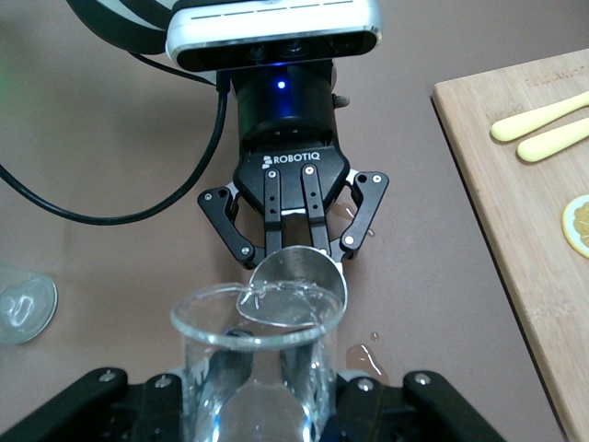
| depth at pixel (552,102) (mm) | 335 |
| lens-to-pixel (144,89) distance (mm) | 440 |
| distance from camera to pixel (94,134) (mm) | 424 |
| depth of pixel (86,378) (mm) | 103 |
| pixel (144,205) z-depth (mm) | 378 |
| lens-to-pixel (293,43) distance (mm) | 175 |
